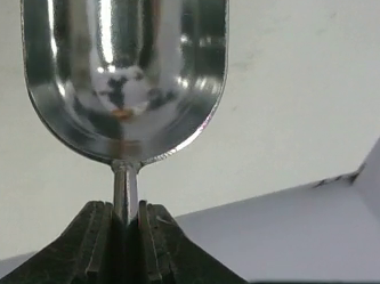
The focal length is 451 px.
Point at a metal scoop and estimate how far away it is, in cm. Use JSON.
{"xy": [124, 15], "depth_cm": 12.2}
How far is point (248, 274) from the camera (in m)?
0.56
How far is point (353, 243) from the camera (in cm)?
59.3
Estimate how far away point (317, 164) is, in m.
0.57
